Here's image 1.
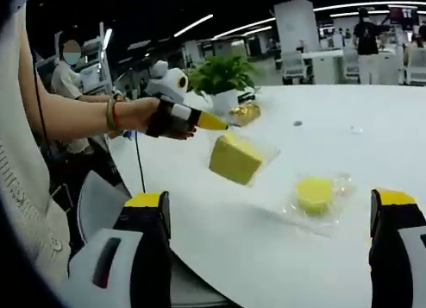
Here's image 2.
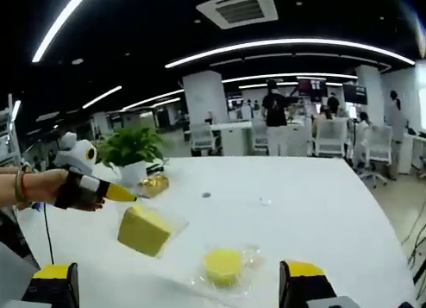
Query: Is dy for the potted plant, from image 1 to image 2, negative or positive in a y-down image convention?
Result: positive
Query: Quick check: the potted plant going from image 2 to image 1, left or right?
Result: right
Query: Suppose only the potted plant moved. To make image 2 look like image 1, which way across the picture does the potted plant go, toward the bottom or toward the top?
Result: toward the top
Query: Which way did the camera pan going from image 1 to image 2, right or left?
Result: right
